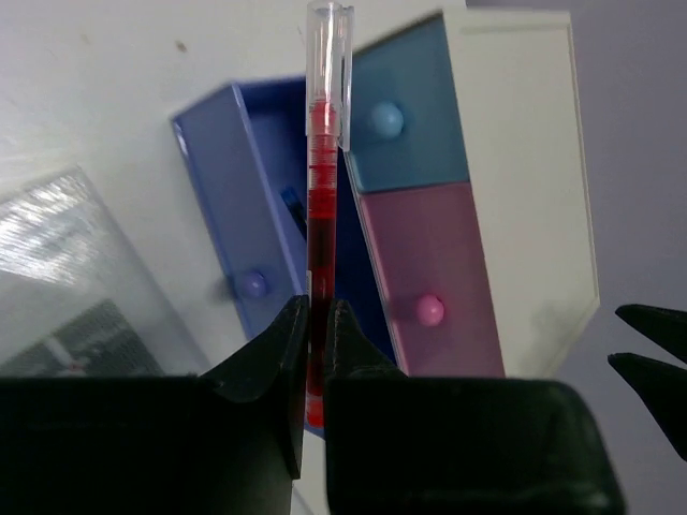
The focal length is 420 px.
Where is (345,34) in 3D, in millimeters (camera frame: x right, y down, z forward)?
(3, -71, 131)

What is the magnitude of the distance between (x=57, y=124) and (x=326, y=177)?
0.17 meters

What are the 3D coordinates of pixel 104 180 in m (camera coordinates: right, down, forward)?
(-0.130, -0.046, 0.236)

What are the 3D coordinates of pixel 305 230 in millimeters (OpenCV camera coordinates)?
(-22, -23, 311)

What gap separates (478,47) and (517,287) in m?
0.13

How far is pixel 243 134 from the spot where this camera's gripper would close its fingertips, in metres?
0.11

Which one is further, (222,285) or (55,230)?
(222,285)

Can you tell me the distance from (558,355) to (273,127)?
257 mm

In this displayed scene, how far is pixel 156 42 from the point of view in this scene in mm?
255

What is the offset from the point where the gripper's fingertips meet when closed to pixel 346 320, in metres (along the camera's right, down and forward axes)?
(0.008, 0.000, -0.031)

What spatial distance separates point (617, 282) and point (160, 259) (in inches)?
21.93

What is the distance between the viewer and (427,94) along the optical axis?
20.2cm

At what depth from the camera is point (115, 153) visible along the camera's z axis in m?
0.24

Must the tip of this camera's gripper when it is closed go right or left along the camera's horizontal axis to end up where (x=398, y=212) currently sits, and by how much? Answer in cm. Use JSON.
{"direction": "right", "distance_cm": 4.1}

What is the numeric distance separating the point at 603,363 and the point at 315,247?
61.8 centimetres

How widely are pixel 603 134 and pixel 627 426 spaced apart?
424mm

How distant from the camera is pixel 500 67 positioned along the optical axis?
22.1 centimetres

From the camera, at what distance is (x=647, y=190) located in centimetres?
48.6

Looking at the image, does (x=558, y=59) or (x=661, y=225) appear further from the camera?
(x=661, y=225)

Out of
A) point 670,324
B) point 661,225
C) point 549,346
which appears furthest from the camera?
point 661,225

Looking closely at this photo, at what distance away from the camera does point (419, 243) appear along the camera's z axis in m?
0.24

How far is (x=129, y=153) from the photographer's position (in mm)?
245

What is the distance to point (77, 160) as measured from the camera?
227 millimetres

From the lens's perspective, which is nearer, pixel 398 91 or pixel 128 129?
pixel 398 91

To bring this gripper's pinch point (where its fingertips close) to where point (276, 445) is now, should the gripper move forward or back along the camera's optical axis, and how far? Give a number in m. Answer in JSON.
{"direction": "back", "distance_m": 0.084}

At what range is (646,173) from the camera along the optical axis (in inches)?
18.92

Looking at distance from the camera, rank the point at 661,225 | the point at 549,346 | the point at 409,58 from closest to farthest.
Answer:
1. the point at 409,58
2. the point at 549,346
3. the point at 661,225
